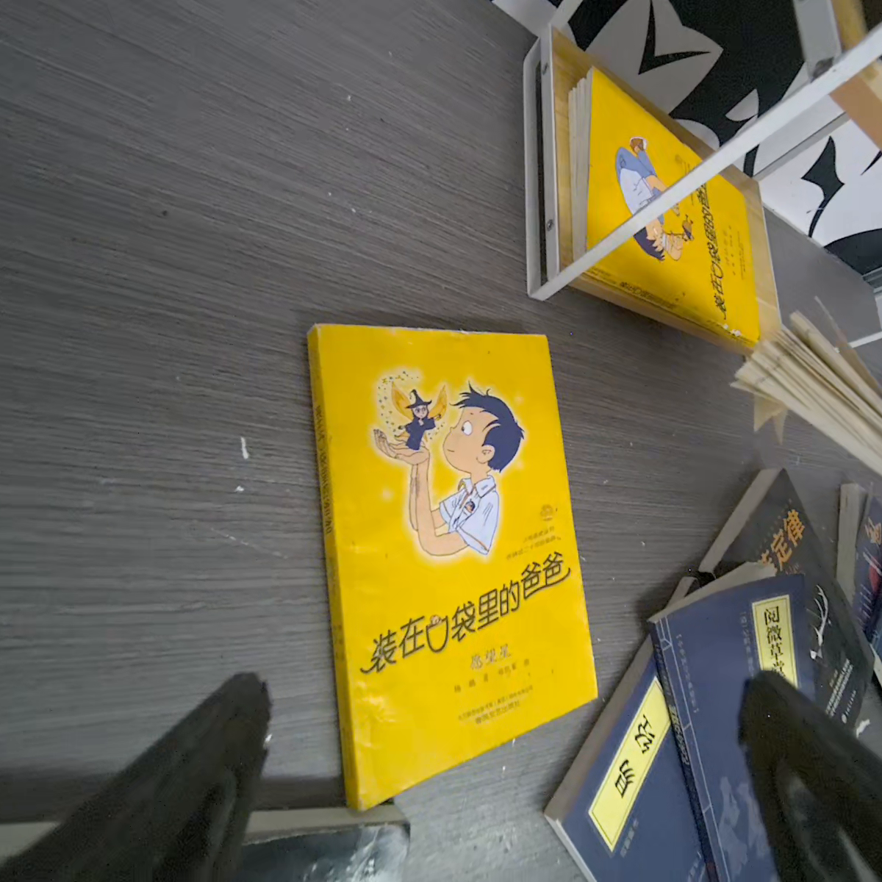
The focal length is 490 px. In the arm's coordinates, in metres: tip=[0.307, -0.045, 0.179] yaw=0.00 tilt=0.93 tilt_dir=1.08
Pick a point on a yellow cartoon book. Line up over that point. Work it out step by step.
Yellow cartoon book: at (461, 632)
Spot straight below the gripper: (300, 644)
Error right in the image ≈ 0.076 m
Error up in the image ≈ 0.003 m
Image right, in the arm's axes = (cos(yaw), sin(yaw)) = (cos(0.00), sin(0.00)) = (1.000, 0.000)
Image up, in the arm's axes = (-sin(yaw), cos(yaw)) = (0.000, 1.000)
Move = error right × image right + error up × image up = 0.076 × (1.000, 0.000) + 0.003 × (0.000, 1.000) = (0.076, 0.003) m
Goal = tip + move = (0.307, -0.045) + (0.076, 0.003) = (0.383, -0.042) m
Distance to move = √(0.076² + 0.003²) = 0.076 m
Lined up already (within 0.02 m)? 0.076 ≥ 0.02, so no
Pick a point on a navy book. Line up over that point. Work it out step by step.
Navy book: at (730, 632)
Spot straight below the gripper: (300, 644)
Error right in the image ≈ 0.296 m
Error up in the image ≈ -0.004 m
Image right, in the arm's axes = (cos(yaw), sin(yaw)) = (cos(0.00), sin(0.00)) = (1.000, 0.000)
Image up, in the arm's axes = (-sin(yaw), cos(yaw)) = (0.000, 1.000)
Move = error right × image right + error up × image up = 0.296 × (1.000, 0.000) + (-0.004) × (0.000, 1.000) = (0.296, -0.004) m
Goal = tip + move = (0.307, -0.045) + (0.296, -0.004) = (0.603, -0.049) m
Distance to move = √(0.296² + (-0.004)²) = 0.296 m
Lined up already (within 0.02 m)? 0.296 ≥ 0.02, so no
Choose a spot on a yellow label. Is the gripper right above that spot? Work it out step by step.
Yellow label: at (627, 773)
Spot straight below the gripper: (300, 644)
Error right in the image ≈ 0.200 m
Error up in the image ≈ -0.077 m
Image right, in the arm's axes = (cos(yaw), sin(yaw)) = (cos(0.00), sin(0.00)) = (1.000, 0.000)
Image up, in the arm's axes = (-sin(yaw), cos(yaw)) = (0.000, 1.000)
Move = error right × image right + error up × image up = 0.200 × (1.000, 0.000) + (-0.077) × (0.000, 1.000) = (0.200, -0.077) m
Goal = tip + move = (0.307, -0.045) + (0.200, -0.077) = (0.507, -0.122) m
Distance to move = √(0.200² + (-0.077)²) = 0.214 m
Lined up (within 0.02 m)? 0.214 ≥ 0.02, so no
